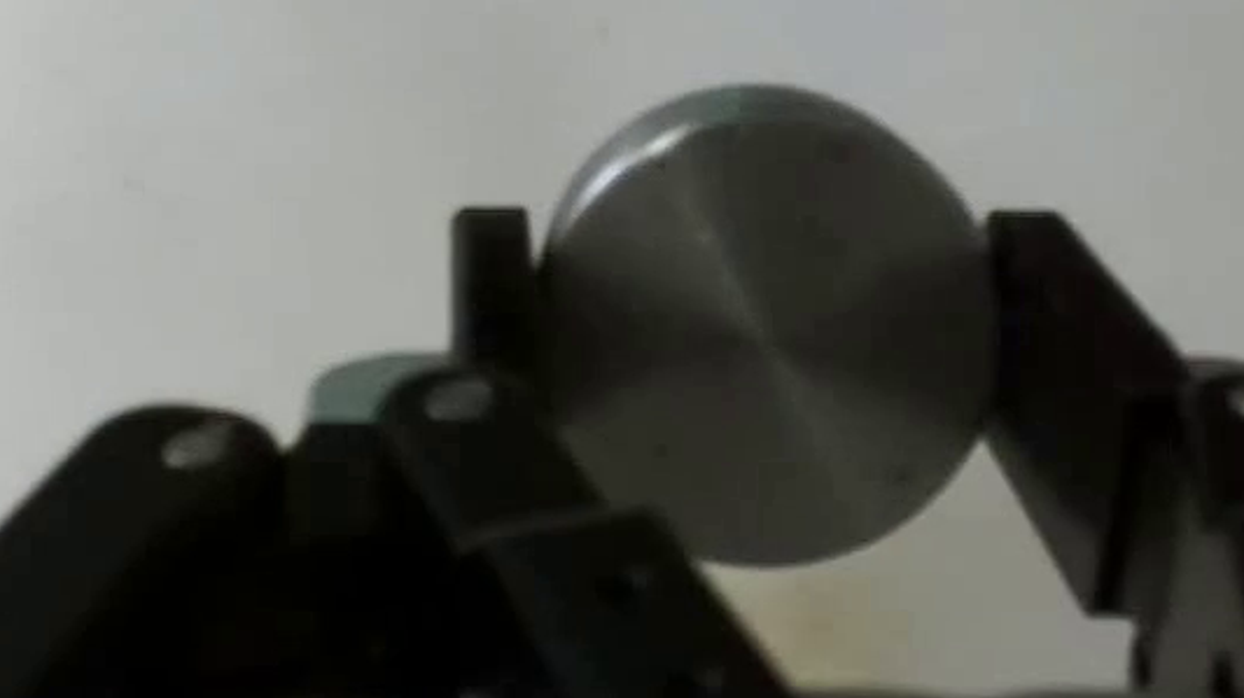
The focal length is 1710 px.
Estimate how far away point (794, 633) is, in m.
0.274
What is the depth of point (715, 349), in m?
0.157
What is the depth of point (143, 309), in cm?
27.1
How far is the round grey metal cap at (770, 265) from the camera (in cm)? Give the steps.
Real size ≈ 4.5 cm
Endpoints: (770, 87), (770, 563)
Size in pixels = 563 − 87 = 476 px
Distance from the camera = focal length × real size ÷ size in pixels = 1710 × 4.5 ÷ 476 = 16.2 cm
